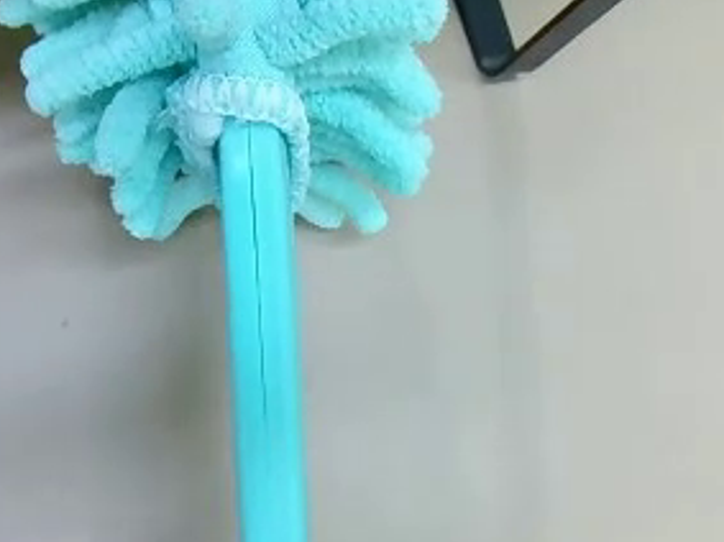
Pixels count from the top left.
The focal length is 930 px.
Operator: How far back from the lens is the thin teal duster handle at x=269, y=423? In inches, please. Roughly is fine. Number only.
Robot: 5
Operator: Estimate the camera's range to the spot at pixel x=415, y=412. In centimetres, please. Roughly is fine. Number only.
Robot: 21
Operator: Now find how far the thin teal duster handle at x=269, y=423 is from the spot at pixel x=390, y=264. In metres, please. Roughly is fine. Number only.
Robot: 0.09
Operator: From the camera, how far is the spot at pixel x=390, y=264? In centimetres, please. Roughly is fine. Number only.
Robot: 21
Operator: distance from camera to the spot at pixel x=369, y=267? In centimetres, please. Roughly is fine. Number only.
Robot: 21
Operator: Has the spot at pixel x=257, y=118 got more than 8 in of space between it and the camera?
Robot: No.
